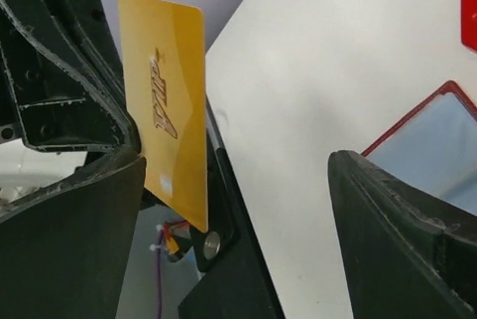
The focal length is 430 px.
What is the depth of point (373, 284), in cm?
9.9
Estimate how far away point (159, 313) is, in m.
0.489
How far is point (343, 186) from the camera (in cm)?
12.6
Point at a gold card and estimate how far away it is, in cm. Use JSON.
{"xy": [162, 25], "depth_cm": 14.6}
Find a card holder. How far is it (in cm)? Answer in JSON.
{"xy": [441, 150], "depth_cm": 29.9}
